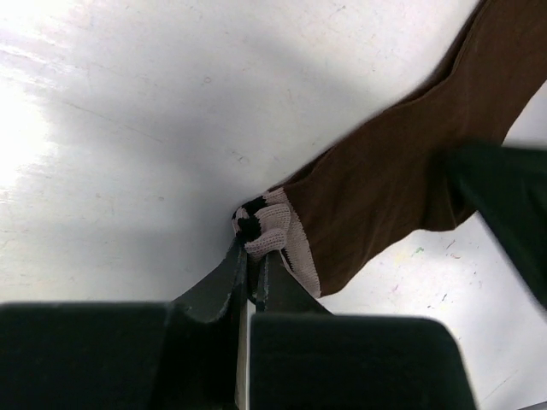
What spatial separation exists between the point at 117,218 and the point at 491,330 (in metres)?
0.36

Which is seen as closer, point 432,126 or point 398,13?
point 398,13

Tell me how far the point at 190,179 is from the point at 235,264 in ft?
0.14

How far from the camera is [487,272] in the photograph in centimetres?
27.5

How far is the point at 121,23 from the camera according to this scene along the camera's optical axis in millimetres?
104

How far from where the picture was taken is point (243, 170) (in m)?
0.14

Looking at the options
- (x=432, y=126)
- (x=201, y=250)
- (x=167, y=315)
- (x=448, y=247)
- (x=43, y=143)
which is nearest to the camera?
(x=167, y=315)

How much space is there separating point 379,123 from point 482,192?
0.06 m

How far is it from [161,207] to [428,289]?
205 mm

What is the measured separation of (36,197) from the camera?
113mm

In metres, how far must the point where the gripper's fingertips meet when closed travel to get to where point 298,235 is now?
0.02

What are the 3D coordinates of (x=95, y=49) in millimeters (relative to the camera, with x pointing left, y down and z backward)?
(55, -50, -104)

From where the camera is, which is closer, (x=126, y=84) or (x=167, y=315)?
(x=167, y=315)

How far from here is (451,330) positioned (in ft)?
0.94

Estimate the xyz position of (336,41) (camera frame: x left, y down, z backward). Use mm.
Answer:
(-26, -68, -137)

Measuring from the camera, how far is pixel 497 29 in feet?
0.55

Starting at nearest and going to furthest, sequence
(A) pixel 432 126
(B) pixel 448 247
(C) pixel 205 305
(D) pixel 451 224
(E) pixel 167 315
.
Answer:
(E) pixel 167 315 → (C) pixel 205 305 → (A) pixel 432 126 → (D) pixel 451 224 → (B) pixel 448 247

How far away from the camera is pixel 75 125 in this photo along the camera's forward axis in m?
0.11

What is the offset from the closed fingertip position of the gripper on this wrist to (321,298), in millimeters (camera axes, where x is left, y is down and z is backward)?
(-35, 36, -49)

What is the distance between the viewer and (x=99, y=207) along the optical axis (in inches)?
4.85

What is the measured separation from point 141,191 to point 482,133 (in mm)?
186

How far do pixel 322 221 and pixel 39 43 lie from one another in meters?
0.13

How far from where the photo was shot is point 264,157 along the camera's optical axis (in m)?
0.14

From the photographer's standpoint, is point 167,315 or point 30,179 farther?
point 30,179

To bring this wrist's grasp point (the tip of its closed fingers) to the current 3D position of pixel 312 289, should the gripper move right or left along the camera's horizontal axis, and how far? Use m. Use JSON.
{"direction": "right", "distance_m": 0.027}

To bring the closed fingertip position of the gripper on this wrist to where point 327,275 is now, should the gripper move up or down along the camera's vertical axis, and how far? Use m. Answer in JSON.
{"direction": "down", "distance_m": 0.019}

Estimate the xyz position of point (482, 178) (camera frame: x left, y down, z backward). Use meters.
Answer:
(-0.099, -0.014, -0.156)
